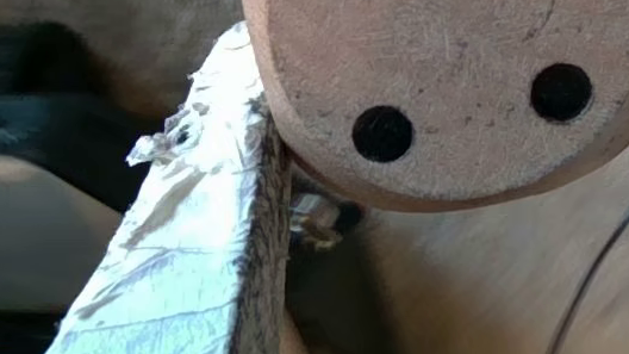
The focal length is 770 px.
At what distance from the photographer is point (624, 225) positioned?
63.6 centimetres

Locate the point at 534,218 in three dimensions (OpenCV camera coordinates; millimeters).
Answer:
(188, 36, 648)

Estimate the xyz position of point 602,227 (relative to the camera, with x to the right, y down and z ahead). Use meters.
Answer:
(0.245, 0.043, 0.641)

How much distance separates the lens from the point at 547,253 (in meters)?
0.665

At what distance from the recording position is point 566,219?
0.645 metres

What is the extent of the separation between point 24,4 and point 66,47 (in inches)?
2.72

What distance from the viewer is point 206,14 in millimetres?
619

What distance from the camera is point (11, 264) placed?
43.8cm

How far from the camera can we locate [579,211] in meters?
0.638

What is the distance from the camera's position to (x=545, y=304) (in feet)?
2.286

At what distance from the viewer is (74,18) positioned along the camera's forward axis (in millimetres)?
641

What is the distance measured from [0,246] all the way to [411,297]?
15.33 inches

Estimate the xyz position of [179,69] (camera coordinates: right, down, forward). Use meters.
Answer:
(-0.111, -0.089, 0.645)

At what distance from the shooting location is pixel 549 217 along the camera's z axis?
646 mm
